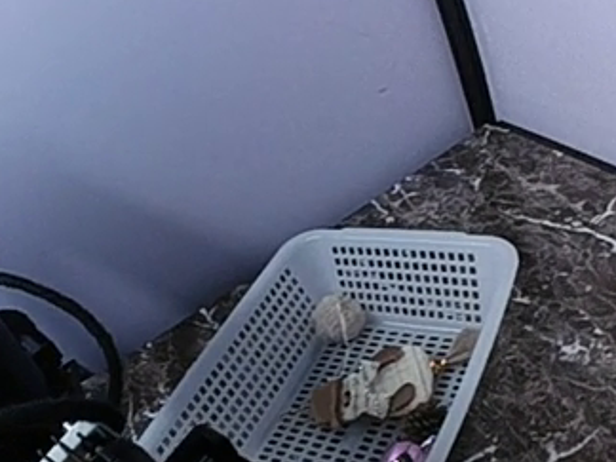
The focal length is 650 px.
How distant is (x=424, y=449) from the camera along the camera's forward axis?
0.520m

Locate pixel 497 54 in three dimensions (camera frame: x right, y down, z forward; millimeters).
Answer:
(282, -255, 911)

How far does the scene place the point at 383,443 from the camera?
0.586 m

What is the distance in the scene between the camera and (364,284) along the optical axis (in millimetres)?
704

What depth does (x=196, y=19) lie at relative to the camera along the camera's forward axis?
763 mm

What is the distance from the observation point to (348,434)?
0.605 metres

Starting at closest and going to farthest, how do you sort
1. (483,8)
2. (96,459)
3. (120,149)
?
(96,459)
(120,149)
(483,8)

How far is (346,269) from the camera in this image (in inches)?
27.88

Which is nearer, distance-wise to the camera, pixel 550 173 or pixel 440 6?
pixel 550 173

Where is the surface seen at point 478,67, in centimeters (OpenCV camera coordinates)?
(26.5, -24.7, 96.0)

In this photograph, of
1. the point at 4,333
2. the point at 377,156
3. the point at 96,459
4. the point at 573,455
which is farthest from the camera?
the point at 377,156

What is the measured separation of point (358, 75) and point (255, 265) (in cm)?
30.7

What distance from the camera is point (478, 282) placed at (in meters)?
0.625

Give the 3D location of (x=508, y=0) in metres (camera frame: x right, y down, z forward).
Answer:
(0.277, -0.305, 0.820)

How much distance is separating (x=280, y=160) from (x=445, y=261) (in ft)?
1.092

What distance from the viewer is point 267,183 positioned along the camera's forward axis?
89.3 centimetres

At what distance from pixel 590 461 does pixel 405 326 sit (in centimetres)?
25.3

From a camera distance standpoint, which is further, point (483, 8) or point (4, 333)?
point (483, 8)

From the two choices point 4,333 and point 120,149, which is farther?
point 120,149

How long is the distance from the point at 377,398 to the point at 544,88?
507mm

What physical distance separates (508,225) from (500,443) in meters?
0.307

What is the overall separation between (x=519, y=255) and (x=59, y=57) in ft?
1.889

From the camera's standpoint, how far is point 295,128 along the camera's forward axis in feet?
2.901
